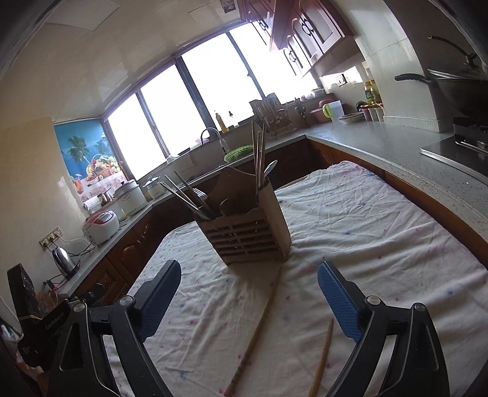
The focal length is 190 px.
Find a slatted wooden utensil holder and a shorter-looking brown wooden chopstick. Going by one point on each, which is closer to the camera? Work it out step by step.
Slatted wooden utensil holder: at (256, 234), depth ≈ 31.4 cm
Shorter-looking brown wooden chopstick: at (324, 355), depth ≈ 14.8 cm
Comparison: 14.8 < 31.4
Answer: shorter-looking brown wooden chopstick
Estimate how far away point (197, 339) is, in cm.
23.4
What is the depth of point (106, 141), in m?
1.86
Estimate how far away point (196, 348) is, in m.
0.22
